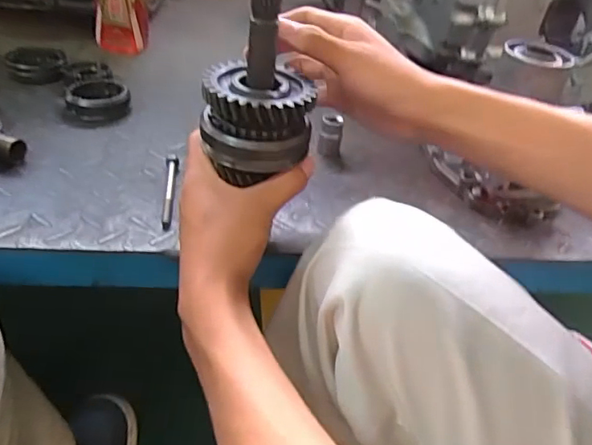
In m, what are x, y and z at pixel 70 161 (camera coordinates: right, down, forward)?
(-0.218, -0.058, 0.501)

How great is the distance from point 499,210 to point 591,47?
0.353 metres

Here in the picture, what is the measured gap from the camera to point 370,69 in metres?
0.377

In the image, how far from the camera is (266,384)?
0.279m

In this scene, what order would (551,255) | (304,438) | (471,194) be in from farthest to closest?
(471,194), (551,255), (304,438)

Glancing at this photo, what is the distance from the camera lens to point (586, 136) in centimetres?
36.7

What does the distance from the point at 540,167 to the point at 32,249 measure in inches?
15.12

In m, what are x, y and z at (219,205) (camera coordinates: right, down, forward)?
(-0.053, -0.012, 0.358)

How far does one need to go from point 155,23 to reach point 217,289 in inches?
26.28

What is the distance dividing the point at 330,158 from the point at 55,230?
0.913 feet

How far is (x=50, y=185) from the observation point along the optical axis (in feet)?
1.530

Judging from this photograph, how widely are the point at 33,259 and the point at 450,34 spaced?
570mm

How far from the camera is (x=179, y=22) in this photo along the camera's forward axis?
0.885 m

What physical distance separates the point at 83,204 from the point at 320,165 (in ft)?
0.761

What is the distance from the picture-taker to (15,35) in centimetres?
77.4

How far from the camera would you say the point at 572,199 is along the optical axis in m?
0.376

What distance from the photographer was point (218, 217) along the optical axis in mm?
354

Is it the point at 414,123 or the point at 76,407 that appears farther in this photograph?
the point at 76,407

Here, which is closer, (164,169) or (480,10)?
(164,169)

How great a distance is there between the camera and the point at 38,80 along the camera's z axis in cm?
63.6

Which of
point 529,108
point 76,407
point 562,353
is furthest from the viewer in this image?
point 76,407

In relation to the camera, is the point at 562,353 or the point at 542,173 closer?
the point at 562,353

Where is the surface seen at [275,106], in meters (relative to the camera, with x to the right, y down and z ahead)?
(-0.013, -0.075, 0.334)
